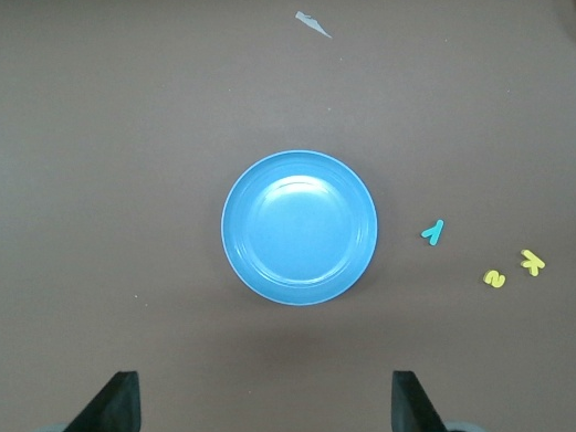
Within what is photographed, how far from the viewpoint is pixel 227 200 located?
54.6 centimetres

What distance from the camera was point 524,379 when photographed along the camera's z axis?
0.56 metres

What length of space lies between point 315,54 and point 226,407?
0.49 m

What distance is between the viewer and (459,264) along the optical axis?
0.56 metres

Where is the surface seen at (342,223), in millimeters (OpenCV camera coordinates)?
(70, 10, 554)

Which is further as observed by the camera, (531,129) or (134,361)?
(134,361)

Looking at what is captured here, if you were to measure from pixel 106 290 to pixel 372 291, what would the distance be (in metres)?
0.36

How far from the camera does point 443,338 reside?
1.859ft

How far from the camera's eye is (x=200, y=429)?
588 millimetres

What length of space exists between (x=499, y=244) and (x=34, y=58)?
66.2 cm

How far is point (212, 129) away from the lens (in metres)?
0.56

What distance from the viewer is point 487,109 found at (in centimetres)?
54.8

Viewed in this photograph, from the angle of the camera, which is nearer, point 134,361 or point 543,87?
point 543,87

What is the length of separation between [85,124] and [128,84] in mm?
79

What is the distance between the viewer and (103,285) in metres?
0.58

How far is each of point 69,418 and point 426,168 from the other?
1.960 feet

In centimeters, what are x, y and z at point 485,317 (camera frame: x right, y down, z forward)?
(26.4, 13.5, 56.3)

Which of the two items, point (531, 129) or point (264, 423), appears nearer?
point (531, 129)

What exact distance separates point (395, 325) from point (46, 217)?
0.49 metres

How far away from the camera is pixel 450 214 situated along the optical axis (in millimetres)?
557

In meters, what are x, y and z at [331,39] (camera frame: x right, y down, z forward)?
(0.056, -0.228, 0.552)
